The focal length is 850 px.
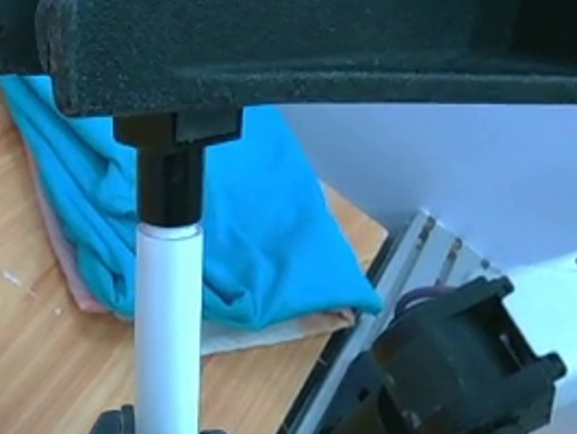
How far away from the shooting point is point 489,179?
74.1cm

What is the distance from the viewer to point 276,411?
514 mm

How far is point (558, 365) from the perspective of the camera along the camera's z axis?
0.402 metres

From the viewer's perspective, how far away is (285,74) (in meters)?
0.100

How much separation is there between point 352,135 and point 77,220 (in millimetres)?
324

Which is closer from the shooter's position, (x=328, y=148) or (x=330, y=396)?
(x=330, y=396)

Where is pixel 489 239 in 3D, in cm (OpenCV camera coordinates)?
(17.2, 2.2, 76.8)

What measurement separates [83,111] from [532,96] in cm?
6.1

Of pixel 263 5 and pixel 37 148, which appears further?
pixel 37 148

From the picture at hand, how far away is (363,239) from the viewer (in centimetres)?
69.0

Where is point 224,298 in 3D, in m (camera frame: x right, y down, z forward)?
(-0.038, 0.048, 0.499)

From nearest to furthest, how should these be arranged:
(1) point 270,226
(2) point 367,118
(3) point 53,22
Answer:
(3) point 53,22 → (1) point 270,226 → (2) point 367,118

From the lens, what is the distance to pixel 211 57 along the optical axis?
93mm

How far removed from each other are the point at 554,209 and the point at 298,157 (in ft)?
0.757

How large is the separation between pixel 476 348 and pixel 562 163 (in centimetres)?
34.6

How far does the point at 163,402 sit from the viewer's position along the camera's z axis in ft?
0.377

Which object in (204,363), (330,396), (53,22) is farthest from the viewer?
(330,396)

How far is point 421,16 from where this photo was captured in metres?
0.114

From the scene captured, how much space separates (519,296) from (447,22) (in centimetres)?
32.4

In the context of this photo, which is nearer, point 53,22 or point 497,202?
point 53,22

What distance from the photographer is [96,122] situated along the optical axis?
0.533 meters

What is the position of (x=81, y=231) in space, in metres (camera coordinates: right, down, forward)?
(-0.121, 0.008, 0.487)

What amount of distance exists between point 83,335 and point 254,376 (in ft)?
0.375
